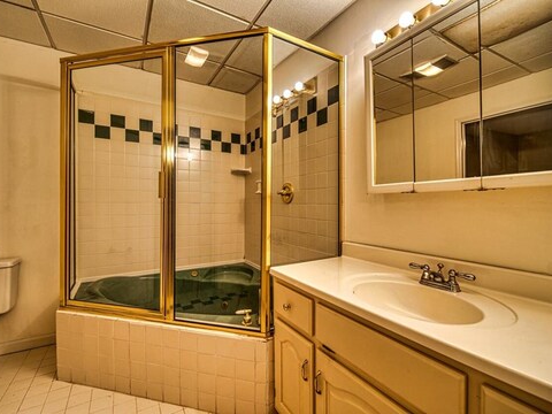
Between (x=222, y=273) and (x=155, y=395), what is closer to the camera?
(x=155, y=395)

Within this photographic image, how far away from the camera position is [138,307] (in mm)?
1515

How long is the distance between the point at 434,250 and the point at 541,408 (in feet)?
2.25

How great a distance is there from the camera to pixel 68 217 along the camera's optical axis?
1.64 meters

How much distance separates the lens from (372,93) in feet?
4.24

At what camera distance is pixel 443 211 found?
105 cm

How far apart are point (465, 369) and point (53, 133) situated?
269 cm

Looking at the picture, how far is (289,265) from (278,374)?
0.51m

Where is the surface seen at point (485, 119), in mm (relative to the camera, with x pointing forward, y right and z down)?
(889, 752, -316)

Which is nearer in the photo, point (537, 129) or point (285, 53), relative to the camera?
point (537, 129)

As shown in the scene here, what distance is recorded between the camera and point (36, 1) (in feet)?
4.90

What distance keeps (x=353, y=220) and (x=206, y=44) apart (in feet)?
4.38

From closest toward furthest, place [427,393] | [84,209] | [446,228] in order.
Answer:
[427,393] < [446,228] < [84,209]

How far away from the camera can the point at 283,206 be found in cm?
153

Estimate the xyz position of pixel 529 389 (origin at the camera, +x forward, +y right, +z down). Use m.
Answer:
(0.44, 0.45, 0.32)

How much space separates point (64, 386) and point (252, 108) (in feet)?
7.36

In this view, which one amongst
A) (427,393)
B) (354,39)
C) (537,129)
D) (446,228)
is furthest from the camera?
(354,39)

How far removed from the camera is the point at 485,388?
51 cm

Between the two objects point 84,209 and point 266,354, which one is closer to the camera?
point 266,354

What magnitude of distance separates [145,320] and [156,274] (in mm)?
329

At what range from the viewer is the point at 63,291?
158 centimetres

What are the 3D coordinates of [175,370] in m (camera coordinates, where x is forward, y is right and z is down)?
(1.37, -0.54, 0.89)

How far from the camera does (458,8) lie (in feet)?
3.10
